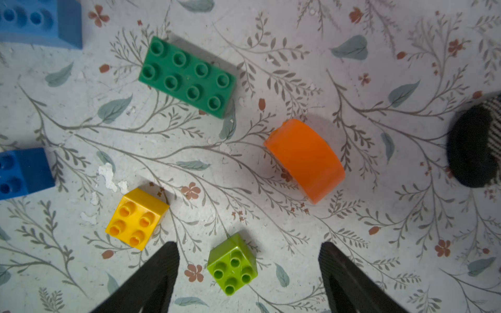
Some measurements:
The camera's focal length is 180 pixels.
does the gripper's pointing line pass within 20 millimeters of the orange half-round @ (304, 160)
No.

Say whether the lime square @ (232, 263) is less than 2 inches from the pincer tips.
No.

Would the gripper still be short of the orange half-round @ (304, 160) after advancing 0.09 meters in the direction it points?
No.

